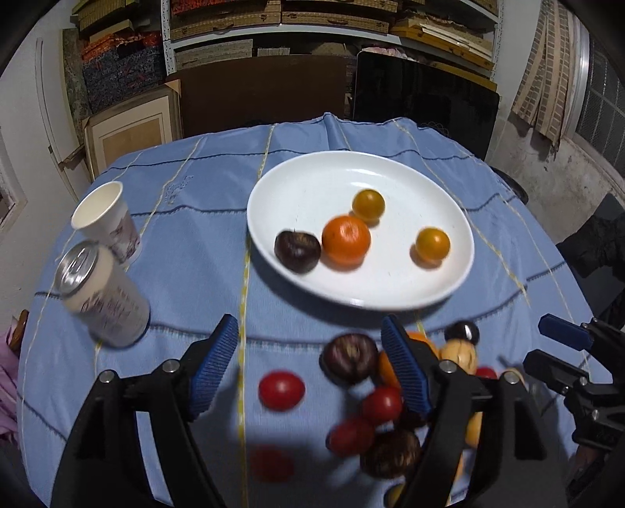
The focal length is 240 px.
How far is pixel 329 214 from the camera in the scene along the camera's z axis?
0.280m

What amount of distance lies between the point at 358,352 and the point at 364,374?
0.057ft

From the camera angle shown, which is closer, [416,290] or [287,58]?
[416,290]

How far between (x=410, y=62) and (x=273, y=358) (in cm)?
130.9

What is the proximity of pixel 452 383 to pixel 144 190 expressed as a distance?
44.3 centimetres

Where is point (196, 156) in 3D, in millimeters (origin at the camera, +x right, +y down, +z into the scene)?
(-214, -191, 392)

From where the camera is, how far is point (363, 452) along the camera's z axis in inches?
4.70

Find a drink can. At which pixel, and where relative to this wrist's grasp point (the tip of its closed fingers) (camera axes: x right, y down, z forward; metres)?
(104, 293), offset (-0.150, -0.008, -0.003)

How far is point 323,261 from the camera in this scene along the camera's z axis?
0.231 m

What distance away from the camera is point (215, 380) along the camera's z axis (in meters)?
0.082

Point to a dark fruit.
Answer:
(297, 251)

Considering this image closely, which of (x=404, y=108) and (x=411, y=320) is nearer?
(x=411, y=320)

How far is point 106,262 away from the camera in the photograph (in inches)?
5.29

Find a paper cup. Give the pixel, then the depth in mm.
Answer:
(106,219), 170 mm

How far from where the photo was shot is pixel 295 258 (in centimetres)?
20.4

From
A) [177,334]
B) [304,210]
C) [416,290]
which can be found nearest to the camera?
[177,334]

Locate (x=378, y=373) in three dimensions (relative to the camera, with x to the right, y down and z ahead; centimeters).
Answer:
(5.5, 9.2, 16.9)

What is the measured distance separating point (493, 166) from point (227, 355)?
1.861 meters

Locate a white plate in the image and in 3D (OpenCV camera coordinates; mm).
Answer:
(297, 184), at (-15, -95, 301)

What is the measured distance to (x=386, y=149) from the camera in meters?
0.421

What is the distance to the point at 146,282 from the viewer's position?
0.697ft
